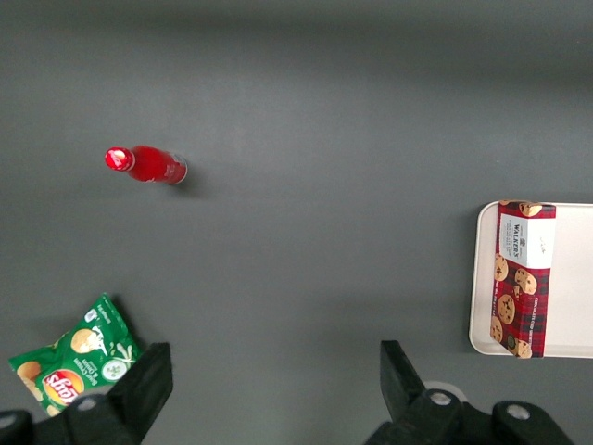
**Question:** What width must the gripper clear to close on the red cookie box @ (525, 231)? Give it in centimeters.
**Answer:** Edge to edge, the red cookie box @ (525, 231) spans 9 cm.

**Question:** Estimate the actual length of the red cookie box @ (525, 231). Give it in centimeters.
**Answer:** The longest measurement of the red cookie box @ (525, 231) is around 23 cm.

**Question:** What's farther from the viewpoint: the red cookie box @ (525, 231) or the tray @ (569, 331)?
**Answer:** Of the red cookie box @ (525, 231) and the tray @ (569, 331), the camera is farther from the tray.

**Question:** If I drew a straight line from the red cookie box @ (525, 231) to the tray @ (569, 331), how long would it be? Give it in centimeters.
**Answer:** The distance of the red cookie box @ (525, 231) from the tray @ (569, 331) is about 24 cm.

